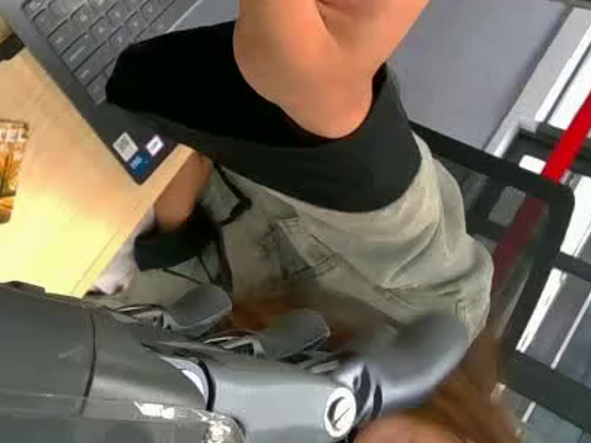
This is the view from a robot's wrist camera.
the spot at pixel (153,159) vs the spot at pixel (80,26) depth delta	125 millimeters
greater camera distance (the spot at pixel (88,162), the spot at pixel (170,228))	the spot at pixel (170,228)
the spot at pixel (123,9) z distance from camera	497 millimeters
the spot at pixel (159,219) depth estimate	757 millimeters
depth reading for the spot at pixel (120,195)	602 millimeters
